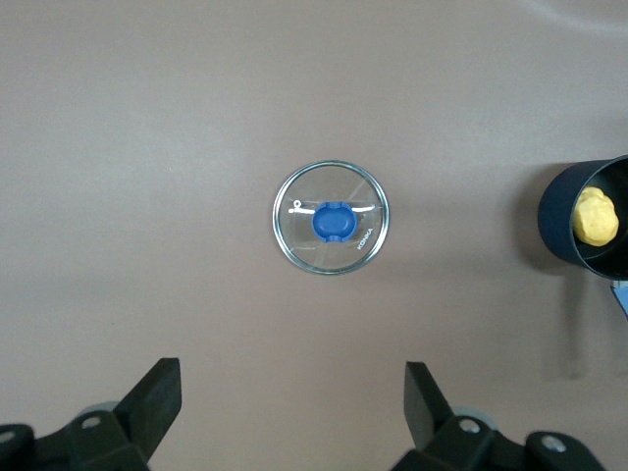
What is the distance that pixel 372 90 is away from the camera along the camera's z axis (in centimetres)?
55.2

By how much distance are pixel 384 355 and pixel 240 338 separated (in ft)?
0.756

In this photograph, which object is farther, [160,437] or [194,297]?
[194,297]

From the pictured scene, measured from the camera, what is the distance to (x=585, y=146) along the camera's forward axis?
0.572 m

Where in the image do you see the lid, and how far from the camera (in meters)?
(331, 217), 0.518 meters

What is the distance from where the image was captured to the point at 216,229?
22.58 inches

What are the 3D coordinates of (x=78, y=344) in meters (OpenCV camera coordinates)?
(-0.375, 0.166, 0.594)

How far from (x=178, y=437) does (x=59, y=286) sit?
1.008 feet

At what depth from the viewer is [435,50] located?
1.793 feet

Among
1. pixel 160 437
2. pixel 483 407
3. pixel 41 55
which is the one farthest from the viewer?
pixel 483 407

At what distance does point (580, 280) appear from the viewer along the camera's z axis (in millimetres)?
603

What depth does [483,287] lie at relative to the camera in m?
0.599

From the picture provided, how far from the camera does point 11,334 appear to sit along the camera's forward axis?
58.8cm

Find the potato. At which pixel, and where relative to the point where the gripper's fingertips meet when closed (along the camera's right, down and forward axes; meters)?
(596, 217), offset (0.408, -0.094, 0.373)

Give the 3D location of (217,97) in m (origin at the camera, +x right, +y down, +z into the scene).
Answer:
(-0.144, -0.205, 0.547)

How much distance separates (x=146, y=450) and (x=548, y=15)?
0.696m

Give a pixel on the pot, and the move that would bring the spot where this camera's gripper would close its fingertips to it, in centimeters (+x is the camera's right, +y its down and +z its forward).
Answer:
[559,221], offset (35.2, -8.8, 36.6)

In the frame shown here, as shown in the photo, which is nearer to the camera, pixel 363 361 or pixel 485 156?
pixel 485 156

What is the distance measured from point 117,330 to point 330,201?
1.274 ft

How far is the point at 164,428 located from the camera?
137 mm
